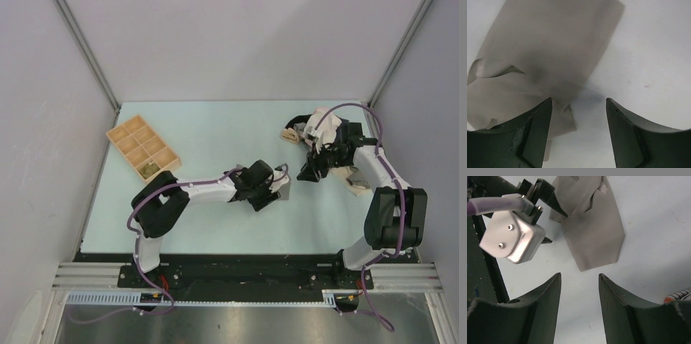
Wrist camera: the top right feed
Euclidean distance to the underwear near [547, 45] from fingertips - 69mm
